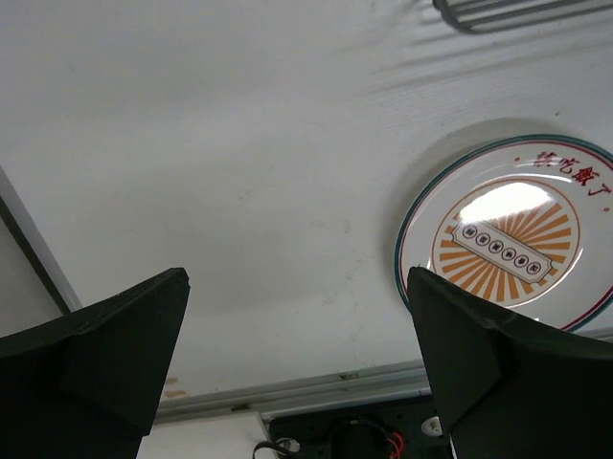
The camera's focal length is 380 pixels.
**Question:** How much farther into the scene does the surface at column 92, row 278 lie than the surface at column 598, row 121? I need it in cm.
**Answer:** 8.5 cm

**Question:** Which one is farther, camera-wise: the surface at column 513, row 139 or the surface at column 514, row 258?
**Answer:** the surface at column 514, row 258

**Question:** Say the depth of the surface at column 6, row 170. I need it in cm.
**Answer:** 33.1 cm

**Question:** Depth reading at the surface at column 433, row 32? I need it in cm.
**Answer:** 26.8 cm

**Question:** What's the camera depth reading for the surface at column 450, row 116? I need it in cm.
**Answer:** 29.0 cm

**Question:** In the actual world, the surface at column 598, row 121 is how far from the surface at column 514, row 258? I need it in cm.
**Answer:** 12.3 cm

